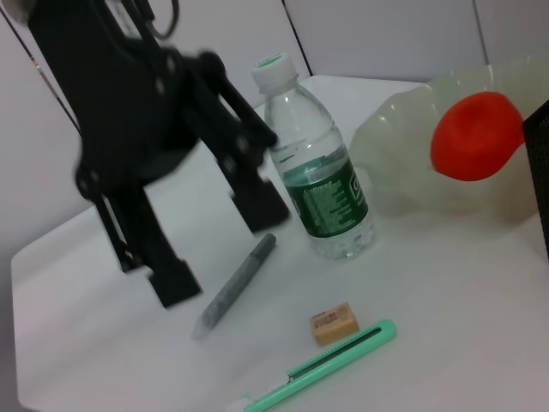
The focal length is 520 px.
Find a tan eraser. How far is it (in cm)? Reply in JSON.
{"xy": [334, 323], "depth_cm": 37.4}
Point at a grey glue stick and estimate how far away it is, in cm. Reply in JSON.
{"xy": [236, 284], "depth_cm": 47.3}
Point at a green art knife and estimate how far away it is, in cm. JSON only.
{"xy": [330, 365], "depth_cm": 35.2}
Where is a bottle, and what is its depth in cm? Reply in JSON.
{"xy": [319, 184], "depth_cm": 41.3}
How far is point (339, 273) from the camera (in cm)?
44.2
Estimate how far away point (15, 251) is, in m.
0.820
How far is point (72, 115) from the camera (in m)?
0.807
